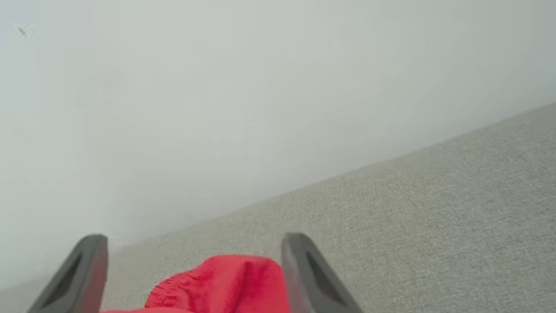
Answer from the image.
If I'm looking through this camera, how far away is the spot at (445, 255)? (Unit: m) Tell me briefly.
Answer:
The spot at (445, 255) sits 0.277 m from the camera.
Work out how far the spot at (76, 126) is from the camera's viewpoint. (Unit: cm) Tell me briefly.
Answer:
The spot at (76, 126) sits 52.9 cm from the camera.
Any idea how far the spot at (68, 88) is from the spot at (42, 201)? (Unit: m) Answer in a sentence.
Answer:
A straight line from the spot at (68, 88) to the spot at (42, 201) would be 0.179 m long.
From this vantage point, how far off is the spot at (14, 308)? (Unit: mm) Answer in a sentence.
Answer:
The distance from the camera to the spot at (14, 308) is 398 mm.
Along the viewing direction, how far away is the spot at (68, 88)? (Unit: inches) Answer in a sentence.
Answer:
Measured from the camera, the spot at (68, 88) is 20.0 in away.
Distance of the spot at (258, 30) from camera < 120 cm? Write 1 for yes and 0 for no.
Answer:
1
